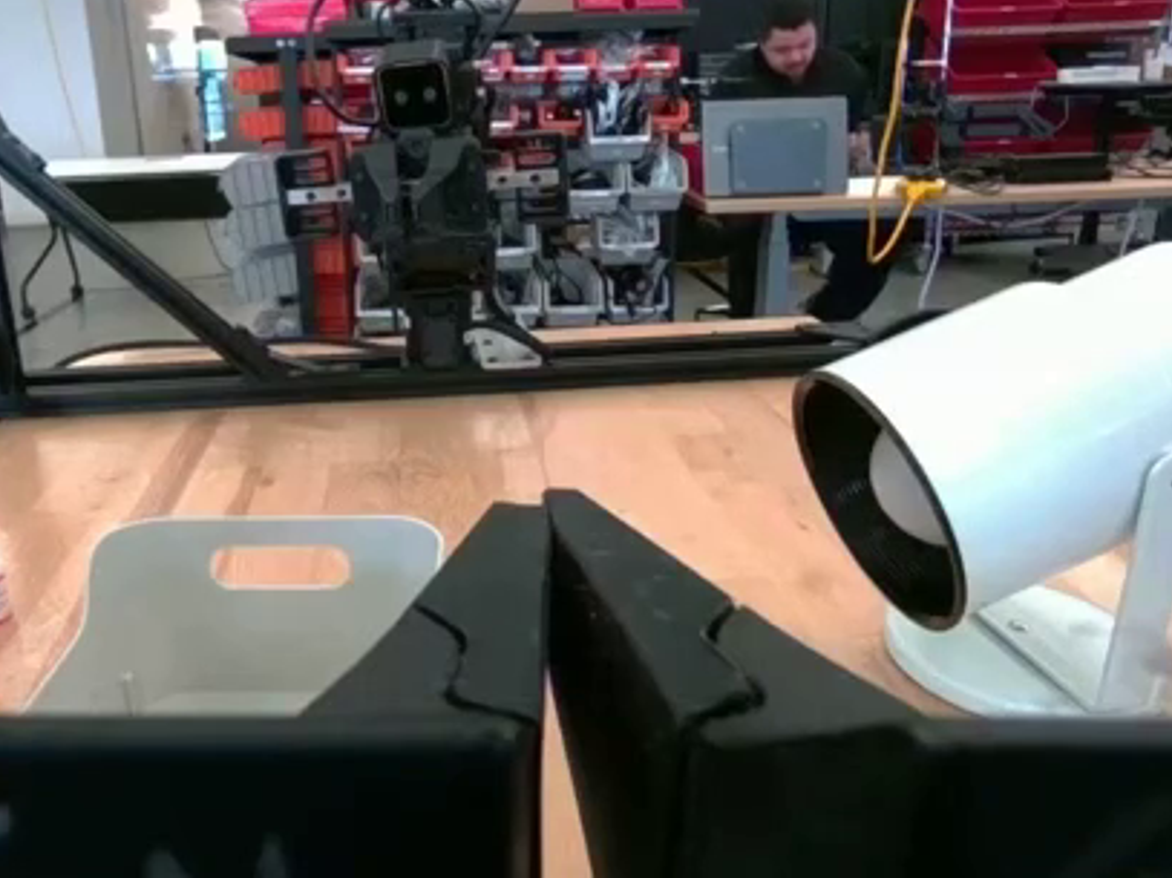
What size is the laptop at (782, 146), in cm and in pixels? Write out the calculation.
Actual size ≈ 33.4 cm
Edge pixels: (703, 149), (844, 145)
Size in the image = √((844 − 703)² + (149 − 145)²) = 141 px
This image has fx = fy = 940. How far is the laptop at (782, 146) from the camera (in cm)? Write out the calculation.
Distance from the camera = focal length × actual size ÷ size in the image = 940 × 33.4 ÷ 141 = 222.7 cm
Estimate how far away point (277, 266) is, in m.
2.764
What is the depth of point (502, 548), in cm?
8.8
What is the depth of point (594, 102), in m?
2.241
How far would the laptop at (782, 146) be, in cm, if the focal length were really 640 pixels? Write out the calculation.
Distance from the camera = focal length × actual size ÷ size in the image = 640 × 33.4 ÷ 141 = 151.6 cm
